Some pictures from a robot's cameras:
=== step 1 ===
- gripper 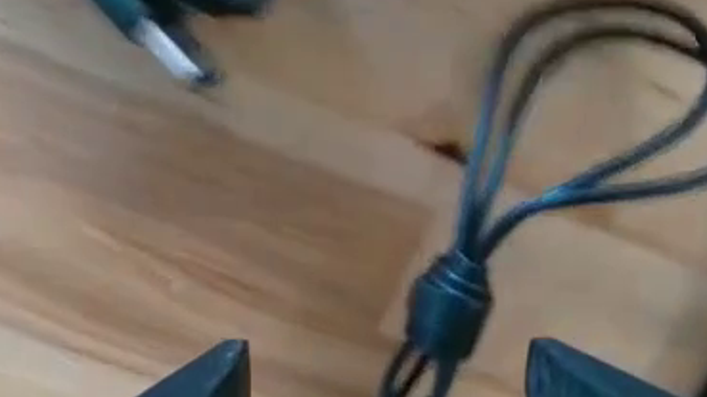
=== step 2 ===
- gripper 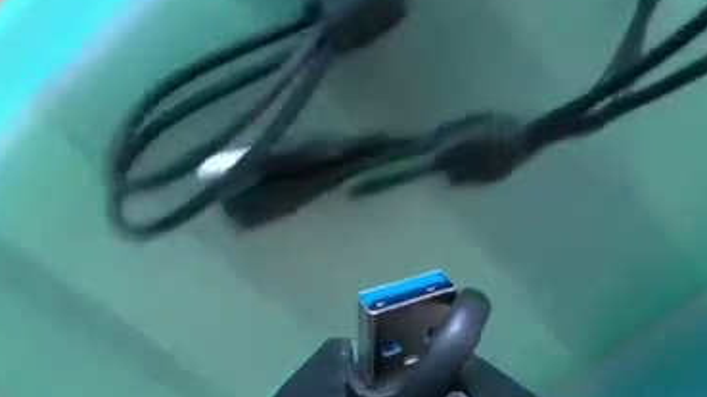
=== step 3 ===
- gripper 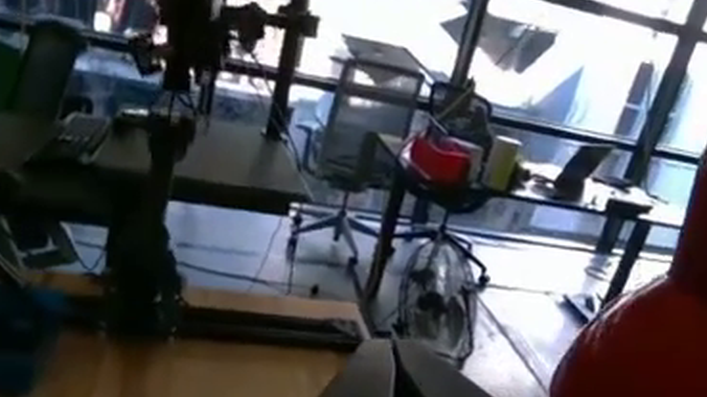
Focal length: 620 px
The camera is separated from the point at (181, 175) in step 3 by 1305 mm.
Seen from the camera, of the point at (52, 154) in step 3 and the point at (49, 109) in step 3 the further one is the point at (49, 109) in step 3.
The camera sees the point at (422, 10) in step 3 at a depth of 3903 mm.
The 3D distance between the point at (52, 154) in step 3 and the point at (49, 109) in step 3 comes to 511 mm.
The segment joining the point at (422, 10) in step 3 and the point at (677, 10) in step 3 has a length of 1692 mm.
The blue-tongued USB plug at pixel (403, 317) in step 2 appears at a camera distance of 82 mm.
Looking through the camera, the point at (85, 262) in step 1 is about 150 mm away.
